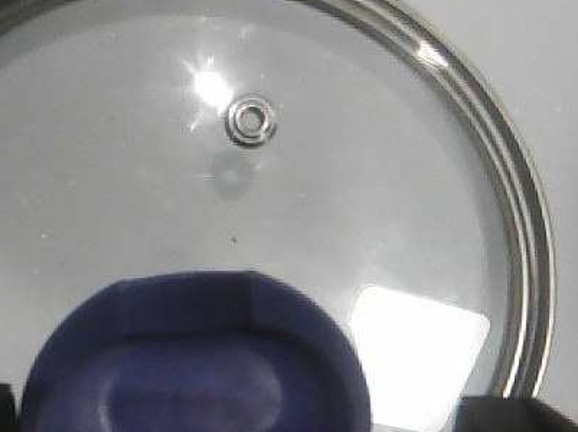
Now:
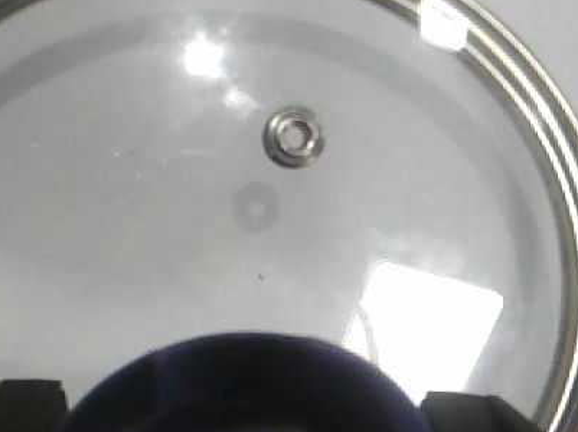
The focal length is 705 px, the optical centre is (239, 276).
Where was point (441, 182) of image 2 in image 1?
[390, 165]
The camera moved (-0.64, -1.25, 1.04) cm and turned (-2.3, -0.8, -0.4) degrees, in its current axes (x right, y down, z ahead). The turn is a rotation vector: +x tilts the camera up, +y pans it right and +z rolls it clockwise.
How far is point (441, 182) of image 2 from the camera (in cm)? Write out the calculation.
Same point in image 1: (390, 165)
Lens distortion: small
Without the rotation = (390, 165) rotated by (2.3, 0.8, 0.4) degrees = (402, 137)
Disparity in y = 137 - 182 = -45 px
Pixels from centre = 137 - 276 = -139 px
Depth = (focal length * move down - pixels from centre * move ahead) / disparity = (705 * (-1.25) - (-139) * 1.04) / (-45) = (-881.25 - (-144.56)) / (-45) = -736.69 / (-45) = 16.4 cm
